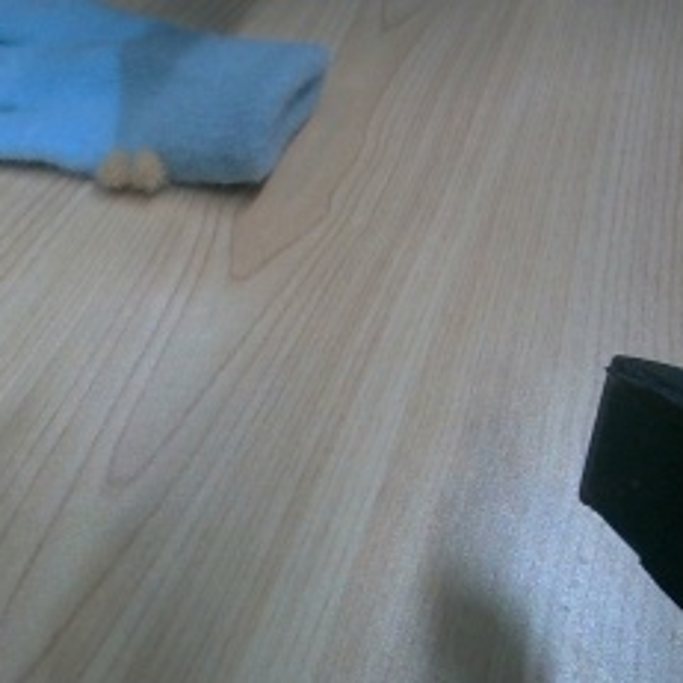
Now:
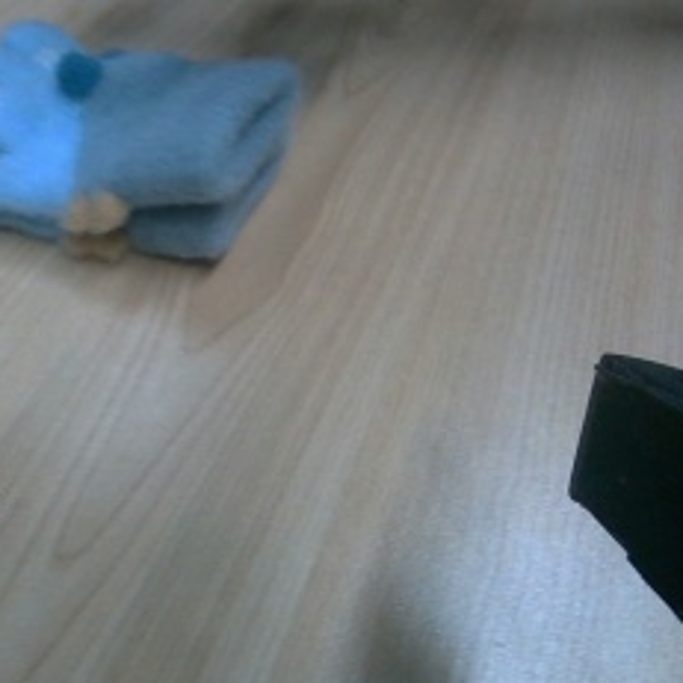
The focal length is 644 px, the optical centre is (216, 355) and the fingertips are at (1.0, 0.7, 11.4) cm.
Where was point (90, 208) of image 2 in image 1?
[128, 165]
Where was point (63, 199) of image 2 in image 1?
[100, 153]
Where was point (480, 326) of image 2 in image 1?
[541, 249]
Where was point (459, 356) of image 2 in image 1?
[522, 278]
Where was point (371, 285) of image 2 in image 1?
[423, 209]
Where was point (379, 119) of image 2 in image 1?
[421, 49]
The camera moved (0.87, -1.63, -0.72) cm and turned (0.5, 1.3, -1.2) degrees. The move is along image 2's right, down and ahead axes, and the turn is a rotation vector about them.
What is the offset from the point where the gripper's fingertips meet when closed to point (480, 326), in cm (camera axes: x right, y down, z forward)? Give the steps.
In image 1: (541, 249)
Lens distortion: small
With the camera's turn undone = (541, 249) rotated by (-0.5, -1.3, 1.2) degrees = (525, 262)
Shift in y = 262 − 326 = -64 px
Pixels from centre = 262 − 355 = -93 px
Depth = (focal length × move down − pixels from centre × move ahead) / shift = (644 × (-1.63) − (-93) × (-0.72)) / (-64) = (-1049.72 − 66.96) / (-64) = -1116.68 / (-64) = 17.4 cm
Right of the camera = (x − centre x) × depth / focal length = (480 − 216) × 17.4 / 644 = 7.1 cm
Down from the camera = (y − centre y) × depth / focal length = (326 − 355) × 17.4 / 644 = -0.8 cm
Offset = (right, down, depth) − fingertips = (7.1, -0.8, 17.4) − (1.0, 0.7, 11.4) = (6.1, -1.5, 6.0) cm
Would the fingertips close on that exact spot? no
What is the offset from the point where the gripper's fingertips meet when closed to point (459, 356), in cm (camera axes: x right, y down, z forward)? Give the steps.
In image 1: (522, 278)
Lens distortion: small
With the camera's turn undone = (522, 278) rotated by (-0.5, -1.3, 1.2) degrees = (505, 291)
Shift in y = 291 − 356 = -65 px
Pixels from centre = 291 − 355 = -64 px
Depth = (focal length × move down − pixels from centre × move ahead) / shift = (644 × (-1.63) − (-64) × (-0.72)) / (-65) = (-1049.72 − 46.08) / (-65) = -1095.8 / (-65) = 16.9 cm
Right of the camera = (x − centre x) × depth / focal length = (459 − 216) × 16.9 / 644 = 6.4 cm
Down from the camera = (y − centre y) × depth / focal length = (356 − 355) × 16.9 / 644 = 0.0 cm
Offset = (right, down, depth) − fingertips = (6.4, 0.0, 16.9) − (1.0, 0.7, 11.4) = (5.4, -0.7, 5.5) cm
Would the fingertips close on that exact spot? no
